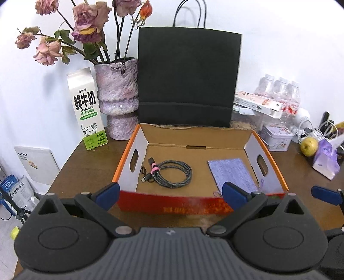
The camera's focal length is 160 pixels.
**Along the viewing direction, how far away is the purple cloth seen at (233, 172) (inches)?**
14.6 in

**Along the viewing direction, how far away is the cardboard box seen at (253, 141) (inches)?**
16.1 in

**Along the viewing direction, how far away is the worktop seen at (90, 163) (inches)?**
15.7 in

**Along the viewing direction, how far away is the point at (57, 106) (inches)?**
21.5 in

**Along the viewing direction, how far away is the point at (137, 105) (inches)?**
17.3 in

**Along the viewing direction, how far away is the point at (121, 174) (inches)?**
11.4 in

